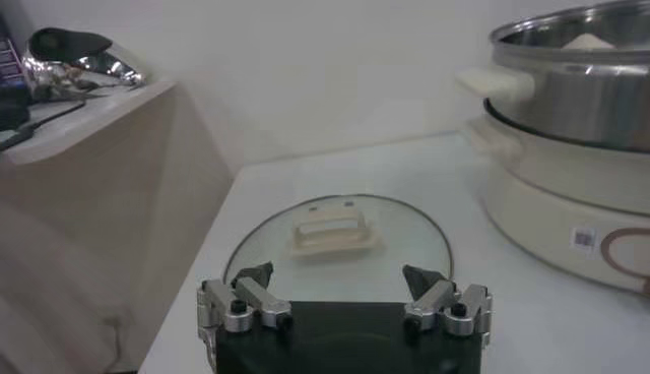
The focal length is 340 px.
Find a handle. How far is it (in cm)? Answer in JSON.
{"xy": [500, 83], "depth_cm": 29.5}
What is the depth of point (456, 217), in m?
0.448
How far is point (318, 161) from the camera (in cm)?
66.9
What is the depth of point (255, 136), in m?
0.688
